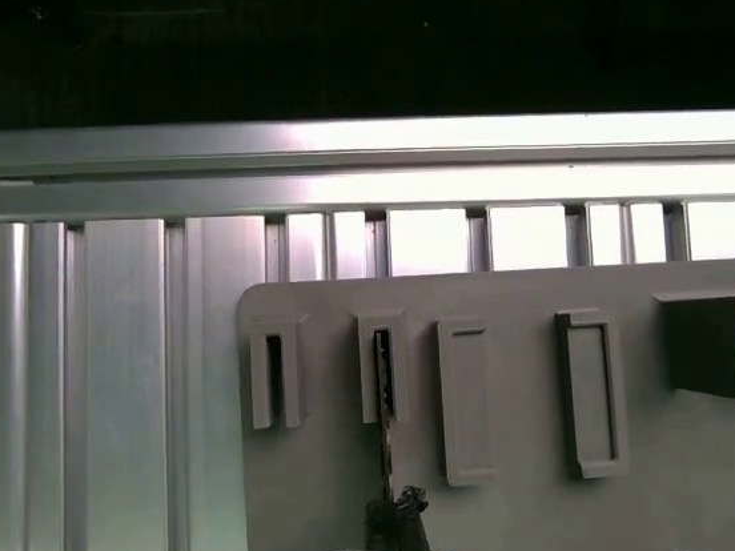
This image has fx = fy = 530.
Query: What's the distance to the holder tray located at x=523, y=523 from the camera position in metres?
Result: About 0.196 m.
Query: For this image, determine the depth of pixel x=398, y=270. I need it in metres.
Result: Approximately 0.206 m.
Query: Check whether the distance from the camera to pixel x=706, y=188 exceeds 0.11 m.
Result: Yes.
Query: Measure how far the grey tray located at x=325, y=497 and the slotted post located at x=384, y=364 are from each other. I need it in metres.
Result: About 0.060 m apart.
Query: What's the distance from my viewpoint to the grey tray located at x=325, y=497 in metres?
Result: Depth: 0.193 m.
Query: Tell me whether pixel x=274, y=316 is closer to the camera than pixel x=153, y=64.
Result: Yes.
